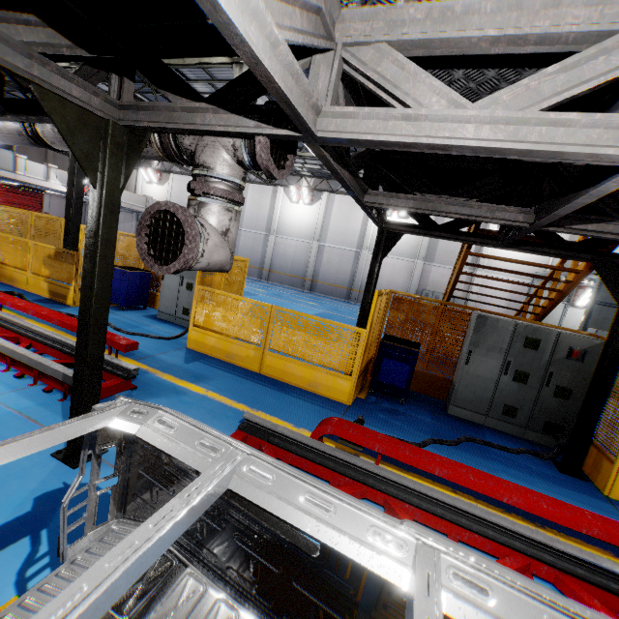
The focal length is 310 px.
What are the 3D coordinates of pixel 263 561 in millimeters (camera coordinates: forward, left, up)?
(1278, 190, -1041)

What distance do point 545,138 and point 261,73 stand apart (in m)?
1.61

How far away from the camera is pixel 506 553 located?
9.91 feet

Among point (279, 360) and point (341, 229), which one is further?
point (341, 229)

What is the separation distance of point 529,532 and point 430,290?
20584mm

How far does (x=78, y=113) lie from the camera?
2582 mm

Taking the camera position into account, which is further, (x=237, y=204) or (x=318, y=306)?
(x=318, y=306)

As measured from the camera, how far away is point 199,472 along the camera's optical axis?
1.02 metres

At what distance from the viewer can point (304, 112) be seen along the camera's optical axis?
1.94 metres

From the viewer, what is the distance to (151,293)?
10.2 meters

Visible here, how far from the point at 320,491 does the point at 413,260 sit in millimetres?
23165

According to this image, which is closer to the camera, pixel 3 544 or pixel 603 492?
pixel 3 544

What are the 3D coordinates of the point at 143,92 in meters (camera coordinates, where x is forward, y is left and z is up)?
(15.74, 8.44, 11.04)

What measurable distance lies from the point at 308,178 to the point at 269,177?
79.1 feet

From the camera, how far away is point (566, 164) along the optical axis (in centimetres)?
292

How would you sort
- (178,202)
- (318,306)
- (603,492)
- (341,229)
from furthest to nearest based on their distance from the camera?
(178,202), (341,229), (318,306), (603,492)

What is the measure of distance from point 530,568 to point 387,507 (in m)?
1.37

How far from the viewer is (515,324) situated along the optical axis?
235 inches

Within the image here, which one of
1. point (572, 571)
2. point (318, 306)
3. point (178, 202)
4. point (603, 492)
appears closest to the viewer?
point (572, 571)

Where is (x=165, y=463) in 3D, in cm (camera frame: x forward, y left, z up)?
(142, 66, -71)

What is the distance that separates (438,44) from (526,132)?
78 cm

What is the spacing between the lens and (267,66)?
150 cm

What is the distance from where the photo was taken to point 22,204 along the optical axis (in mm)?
29422
